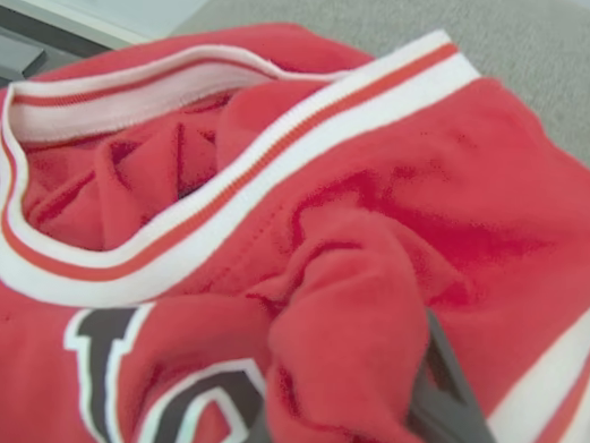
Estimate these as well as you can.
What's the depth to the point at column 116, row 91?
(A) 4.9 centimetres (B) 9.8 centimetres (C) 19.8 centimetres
C
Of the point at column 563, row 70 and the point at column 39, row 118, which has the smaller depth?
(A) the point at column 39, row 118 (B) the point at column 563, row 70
A
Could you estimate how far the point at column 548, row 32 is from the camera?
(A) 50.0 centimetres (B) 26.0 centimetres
B
